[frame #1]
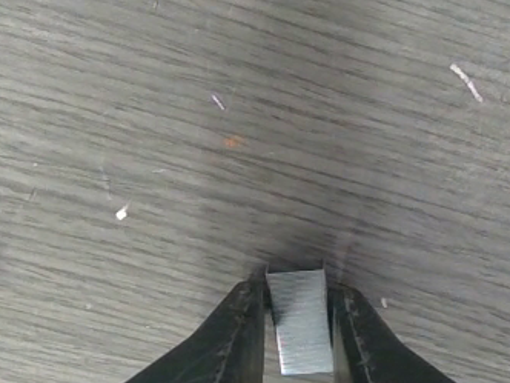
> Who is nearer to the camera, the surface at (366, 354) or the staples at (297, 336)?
surface at (366, 354)
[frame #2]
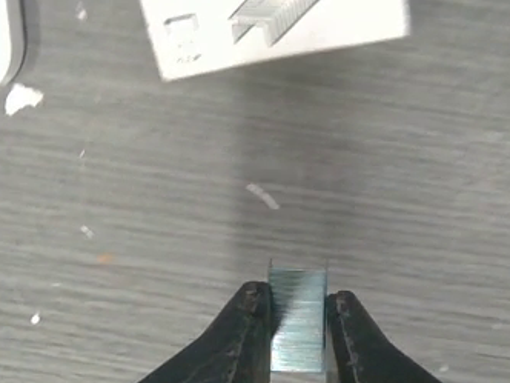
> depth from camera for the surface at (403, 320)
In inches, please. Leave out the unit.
7
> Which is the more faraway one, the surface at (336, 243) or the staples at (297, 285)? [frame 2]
surface at (336, 243)
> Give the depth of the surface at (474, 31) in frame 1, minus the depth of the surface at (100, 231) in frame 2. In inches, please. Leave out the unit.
-2
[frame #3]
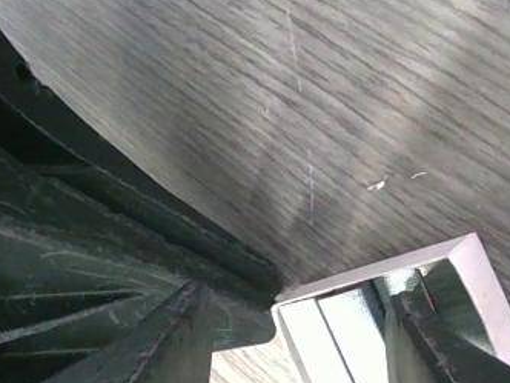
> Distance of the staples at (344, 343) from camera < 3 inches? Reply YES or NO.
NO.
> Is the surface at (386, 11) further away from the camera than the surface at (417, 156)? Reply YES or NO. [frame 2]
NO.
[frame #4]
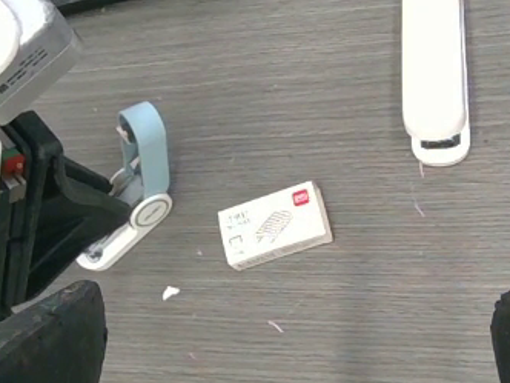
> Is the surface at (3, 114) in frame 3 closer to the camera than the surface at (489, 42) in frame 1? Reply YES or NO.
NO.
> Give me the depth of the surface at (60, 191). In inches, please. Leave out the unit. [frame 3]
6
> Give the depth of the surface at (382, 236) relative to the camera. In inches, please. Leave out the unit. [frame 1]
6
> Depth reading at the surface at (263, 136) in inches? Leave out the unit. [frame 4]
15
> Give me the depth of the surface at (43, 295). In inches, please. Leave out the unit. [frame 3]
6
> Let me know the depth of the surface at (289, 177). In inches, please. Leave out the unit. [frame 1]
5
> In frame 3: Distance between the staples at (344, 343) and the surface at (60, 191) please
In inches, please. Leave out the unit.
3
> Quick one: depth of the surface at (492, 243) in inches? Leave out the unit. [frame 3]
5
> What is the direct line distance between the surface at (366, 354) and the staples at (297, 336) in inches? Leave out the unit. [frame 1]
2
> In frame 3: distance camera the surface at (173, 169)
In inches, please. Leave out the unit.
8
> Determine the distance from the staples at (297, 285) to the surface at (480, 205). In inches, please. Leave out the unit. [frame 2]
2
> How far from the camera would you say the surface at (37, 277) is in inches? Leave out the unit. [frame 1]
6
